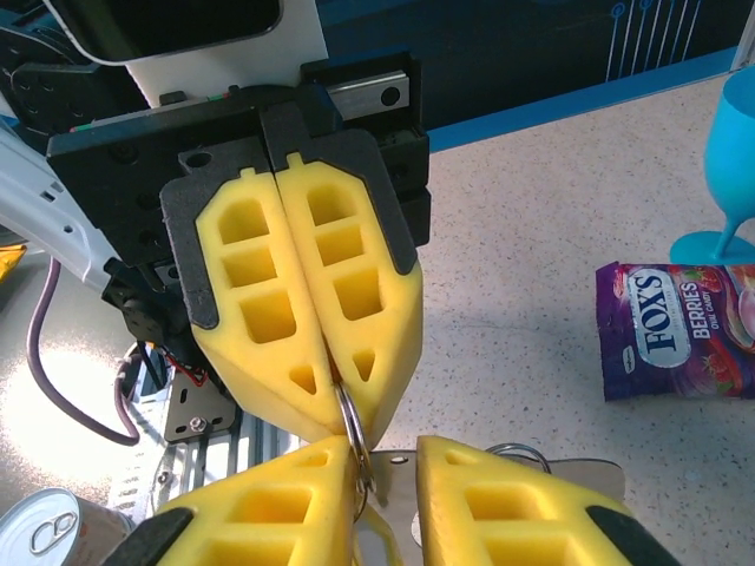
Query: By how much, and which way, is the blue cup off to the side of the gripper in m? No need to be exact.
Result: 0.25 right
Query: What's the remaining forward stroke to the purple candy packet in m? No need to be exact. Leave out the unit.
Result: 0.24
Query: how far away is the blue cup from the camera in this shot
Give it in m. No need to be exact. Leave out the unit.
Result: 0.33
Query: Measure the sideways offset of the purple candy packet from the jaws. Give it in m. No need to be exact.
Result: 0.23 right
